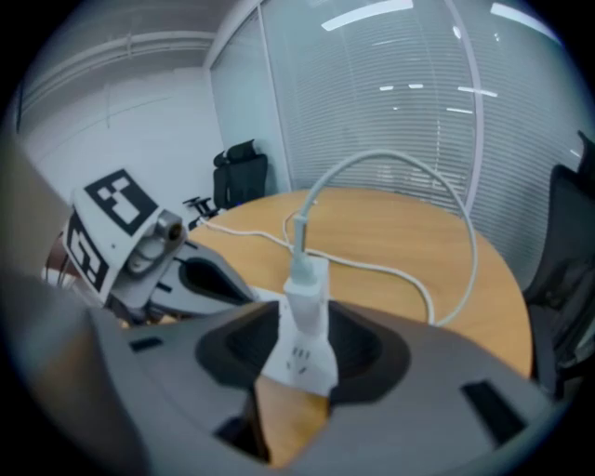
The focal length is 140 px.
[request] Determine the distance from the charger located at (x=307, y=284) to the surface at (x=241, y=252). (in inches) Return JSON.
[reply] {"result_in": 10.1}
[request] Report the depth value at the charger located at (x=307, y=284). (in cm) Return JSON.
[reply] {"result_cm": 10.0}
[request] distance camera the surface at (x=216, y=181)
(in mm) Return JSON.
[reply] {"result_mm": 1528}
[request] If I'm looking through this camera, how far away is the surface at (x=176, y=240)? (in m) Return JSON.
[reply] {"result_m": 0.116}
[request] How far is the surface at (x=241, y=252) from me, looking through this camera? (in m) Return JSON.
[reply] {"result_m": 0.313}
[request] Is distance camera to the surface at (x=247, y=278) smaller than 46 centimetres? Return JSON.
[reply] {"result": true}
